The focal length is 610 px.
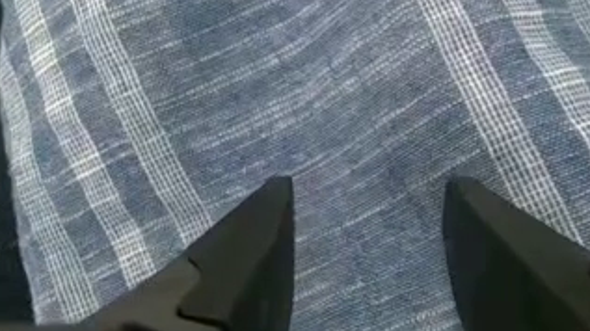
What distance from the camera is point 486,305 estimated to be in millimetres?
86

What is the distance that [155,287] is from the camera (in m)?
0.068

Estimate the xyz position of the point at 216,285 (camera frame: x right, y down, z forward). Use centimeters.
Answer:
(-0.8, 1.3, 6.8)

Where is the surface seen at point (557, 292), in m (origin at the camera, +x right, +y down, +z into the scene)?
(0.029, 0.014, 0.067)

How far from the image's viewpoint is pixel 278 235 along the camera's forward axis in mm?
84

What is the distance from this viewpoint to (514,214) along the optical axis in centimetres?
8.8

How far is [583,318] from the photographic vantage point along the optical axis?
0.062 metres

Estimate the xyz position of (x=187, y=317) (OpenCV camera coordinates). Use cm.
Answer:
(-1.1, 1.5, 6.1)

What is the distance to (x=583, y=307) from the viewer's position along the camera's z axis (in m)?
0.063

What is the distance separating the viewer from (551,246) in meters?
0.077

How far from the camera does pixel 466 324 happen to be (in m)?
0.096

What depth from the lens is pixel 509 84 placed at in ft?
0.456
